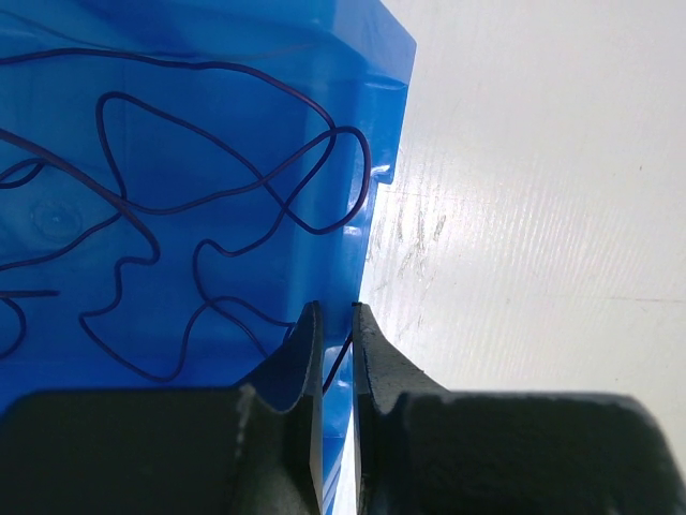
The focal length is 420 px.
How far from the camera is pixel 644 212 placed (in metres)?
0.22

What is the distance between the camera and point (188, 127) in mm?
159

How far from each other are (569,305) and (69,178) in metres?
0.25

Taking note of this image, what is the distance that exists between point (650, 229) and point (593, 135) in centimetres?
7.0

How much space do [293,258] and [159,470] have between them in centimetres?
15.4

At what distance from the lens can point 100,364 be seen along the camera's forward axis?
0.19m

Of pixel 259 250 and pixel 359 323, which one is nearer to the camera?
pixel 359 323

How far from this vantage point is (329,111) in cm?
16.1

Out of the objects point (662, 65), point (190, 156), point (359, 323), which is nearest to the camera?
point (359, 323)

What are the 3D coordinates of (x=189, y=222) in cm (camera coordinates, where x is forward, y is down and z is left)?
(17.3, -1.6, 6.1)

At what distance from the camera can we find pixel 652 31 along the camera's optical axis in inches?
7.39

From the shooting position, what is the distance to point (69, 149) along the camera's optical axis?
156 mm

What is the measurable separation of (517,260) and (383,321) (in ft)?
0.25

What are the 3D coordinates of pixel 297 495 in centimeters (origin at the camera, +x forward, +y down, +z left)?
(6.5, 3.6, 0.6)

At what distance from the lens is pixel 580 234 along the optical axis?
0.714 ft

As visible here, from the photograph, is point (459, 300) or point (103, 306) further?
point (459, 300)

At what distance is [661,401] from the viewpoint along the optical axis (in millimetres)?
283
